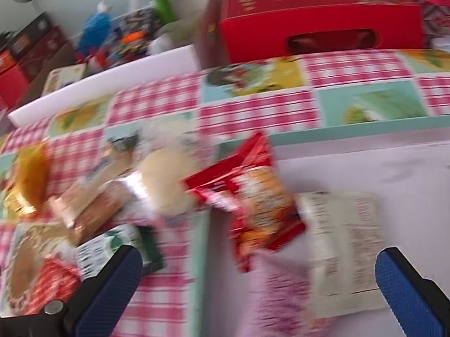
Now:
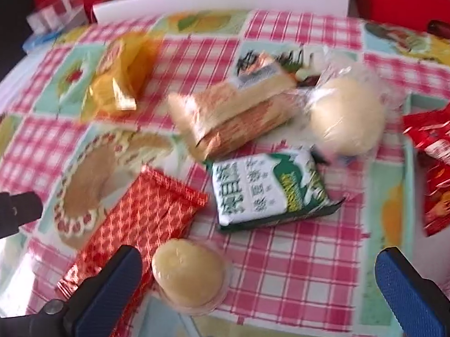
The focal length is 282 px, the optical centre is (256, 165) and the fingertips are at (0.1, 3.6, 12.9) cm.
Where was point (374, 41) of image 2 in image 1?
[210, 92]
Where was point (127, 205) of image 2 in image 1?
[40, 284]
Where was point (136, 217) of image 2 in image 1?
[44, 292]
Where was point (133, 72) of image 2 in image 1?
[31, 182]
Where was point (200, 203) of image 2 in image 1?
[78, 275]
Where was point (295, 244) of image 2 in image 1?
[141, 295]
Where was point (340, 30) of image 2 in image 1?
[182, 91]
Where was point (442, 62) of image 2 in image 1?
[281, 86]
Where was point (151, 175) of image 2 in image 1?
[51, 259]
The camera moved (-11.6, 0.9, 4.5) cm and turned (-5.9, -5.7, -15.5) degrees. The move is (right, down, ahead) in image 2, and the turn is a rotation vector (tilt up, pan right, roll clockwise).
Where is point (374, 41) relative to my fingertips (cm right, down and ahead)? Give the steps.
Same point in image 1: (210, 92)
Lens distortion: too large to triangulate
Depth by eye ≈ 25.6 cm
Right of the camera ≈ 12.3 cm
Down from the camera ≈ -12.9 cm
Offset = (right, down, depth) − fingertips = (12.3, -12.9, 25.6) − (0.1, 3.6, 12.9) = (12.2, -16.5, 12.7) cm
Between the fingers? no
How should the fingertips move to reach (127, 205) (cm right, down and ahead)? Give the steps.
Same point in image 1: (40, 284)
Lens distortion: too large to triangulate
Depth by eye ≈ 17.4 cm
Right of the camera ≈ -8.6 cm
Down from the camera ≈ 2.7 cm
Offset = (right, down, depth) − fingertips = (-8.6, 2.7, 17.4) − (0.1, 3.6, 12.9) = (-8.7, -0.9, 4.5) cm
Between the fingers? no
